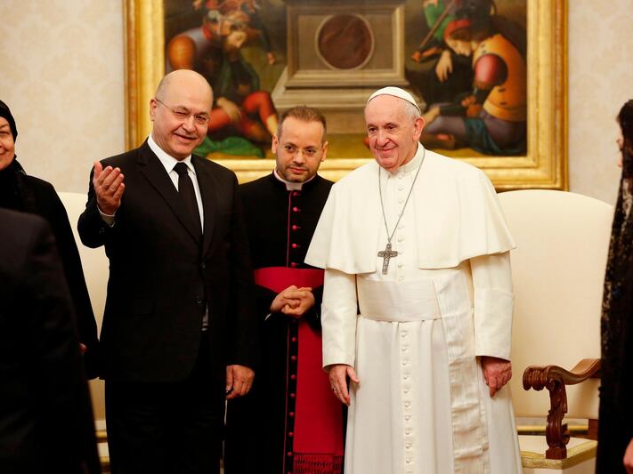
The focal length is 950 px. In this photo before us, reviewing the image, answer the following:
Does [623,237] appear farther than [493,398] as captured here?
No

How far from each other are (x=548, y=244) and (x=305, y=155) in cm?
135

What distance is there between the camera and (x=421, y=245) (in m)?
3.94

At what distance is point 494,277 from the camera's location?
153 inches

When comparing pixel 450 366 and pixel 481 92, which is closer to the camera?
pixel 450 366

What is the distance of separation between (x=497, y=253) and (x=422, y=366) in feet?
1.82

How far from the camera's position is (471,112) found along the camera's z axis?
226 inches

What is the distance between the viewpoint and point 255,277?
447 cm

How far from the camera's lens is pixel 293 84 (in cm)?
575

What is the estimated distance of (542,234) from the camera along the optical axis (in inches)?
190

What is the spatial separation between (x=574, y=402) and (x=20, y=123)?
3623 mm

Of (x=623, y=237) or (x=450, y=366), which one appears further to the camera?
(x=450, y=366)

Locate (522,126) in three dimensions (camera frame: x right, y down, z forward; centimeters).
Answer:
(124, -67, 574)

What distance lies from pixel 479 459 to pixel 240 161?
8.51 feet

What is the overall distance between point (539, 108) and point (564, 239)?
122cm

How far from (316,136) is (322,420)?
1.30 meters

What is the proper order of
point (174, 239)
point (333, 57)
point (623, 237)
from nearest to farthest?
1. point (623, 237)
2. point (174, 239)
3. point (333, 57)

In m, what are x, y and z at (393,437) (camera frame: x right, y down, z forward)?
(0.31, 0.81, 3.86)

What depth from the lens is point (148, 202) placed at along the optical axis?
3.68 m

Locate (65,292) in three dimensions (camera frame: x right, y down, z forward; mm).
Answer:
(-610, 134, 2302)

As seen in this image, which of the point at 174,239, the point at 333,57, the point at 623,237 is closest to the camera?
the point at 623,237

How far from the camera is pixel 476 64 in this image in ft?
18.9

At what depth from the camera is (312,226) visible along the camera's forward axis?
14.9 ft
